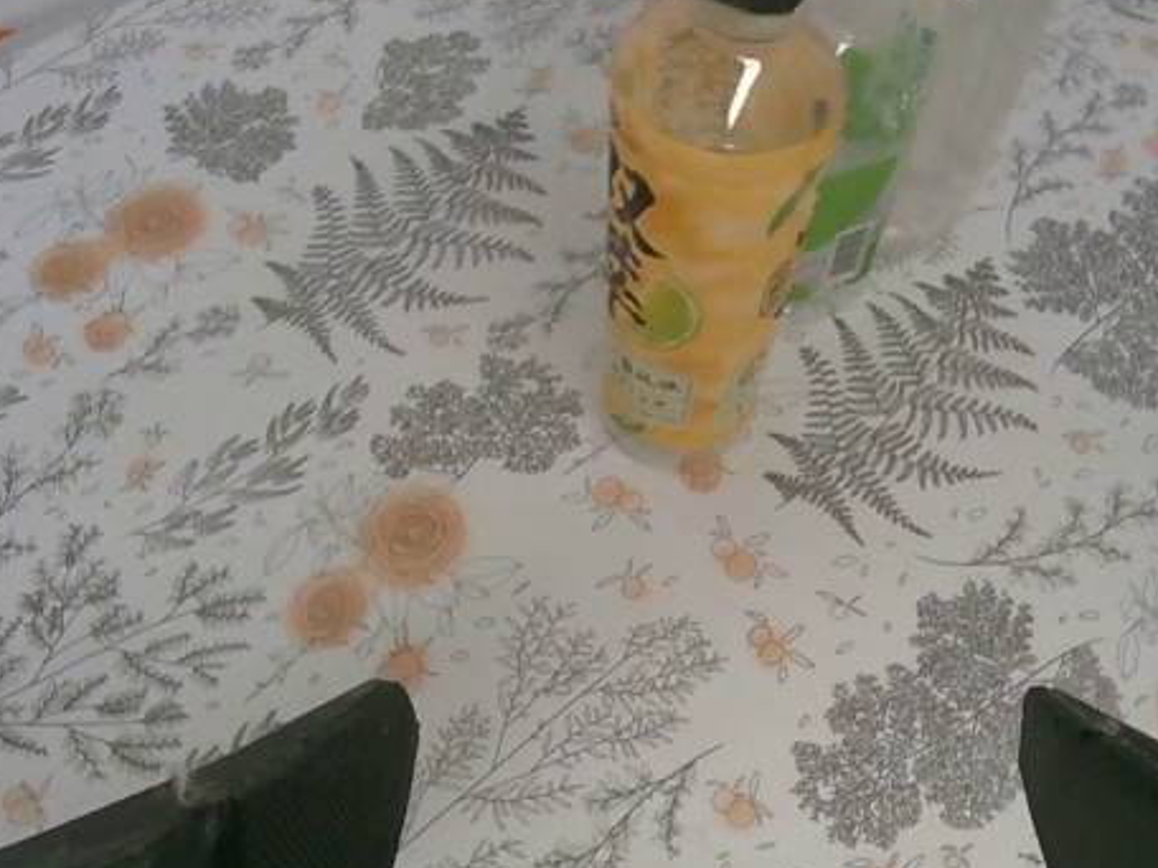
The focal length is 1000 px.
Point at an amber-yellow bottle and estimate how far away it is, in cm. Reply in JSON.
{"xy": [727, 95], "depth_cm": 24.6}
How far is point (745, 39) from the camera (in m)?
0.242
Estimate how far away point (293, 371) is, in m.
0.410
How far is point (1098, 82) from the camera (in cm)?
50.1
